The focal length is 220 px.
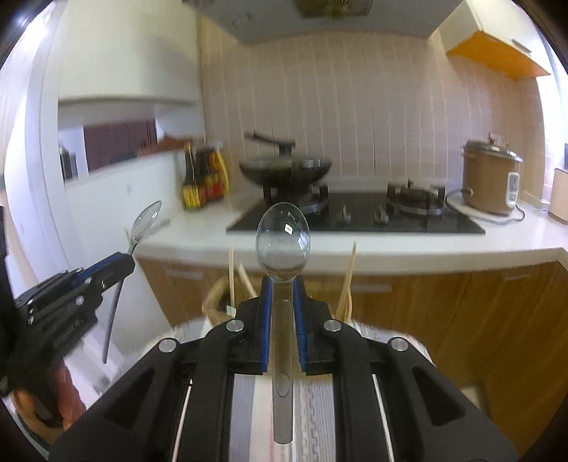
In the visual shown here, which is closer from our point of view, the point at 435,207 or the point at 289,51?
the point at 435,207

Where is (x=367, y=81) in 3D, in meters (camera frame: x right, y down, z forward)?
(0.361, -0.642, 0.725)

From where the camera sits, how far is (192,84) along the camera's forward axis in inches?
32.44

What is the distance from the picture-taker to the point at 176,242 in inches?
21.80

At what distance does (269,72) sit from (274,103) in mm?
162

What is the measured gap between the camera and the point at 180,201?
853 millimetres

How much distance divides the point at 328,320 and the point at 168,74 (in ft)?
3.445

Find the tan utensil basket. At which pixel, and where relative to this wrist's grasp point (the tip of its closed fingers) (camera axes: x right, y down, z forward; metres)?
(216, 302), offset (-0.094, 0.063, 0.157)

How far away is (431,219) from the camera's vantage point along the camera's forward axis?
1.690 feet

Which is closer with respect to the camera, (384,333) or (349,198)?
(384,333)

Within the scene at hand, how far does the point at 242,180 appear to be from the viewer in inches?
41.49

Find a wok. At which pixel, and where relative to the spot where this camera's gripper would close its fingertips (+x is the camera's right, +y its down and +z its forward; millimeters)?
(284, 170), offset (2, -198, 438)

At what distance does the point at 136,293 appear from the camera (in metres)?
0.616

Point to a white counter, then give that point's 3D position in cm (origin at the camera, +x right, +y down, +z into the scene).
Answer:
(390, 252), at (21.6, 4.2, 40.0)

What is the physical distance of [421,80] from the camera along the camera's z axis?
0.645 m

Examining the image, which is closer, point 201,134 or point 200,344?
point 200,344

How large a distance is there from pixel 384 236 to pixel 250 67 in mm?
936

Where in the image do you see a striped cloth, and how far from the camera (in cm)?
(312, 408), 23.4 cm

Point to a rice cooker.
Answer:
[491,181]

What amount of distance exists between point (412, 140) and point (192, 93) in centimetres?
104.3

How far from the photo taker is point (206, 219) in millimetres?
713

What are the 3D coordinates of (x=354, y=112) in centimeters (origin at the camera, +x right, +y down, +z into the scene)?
(30.7, -50.7, 80.0)
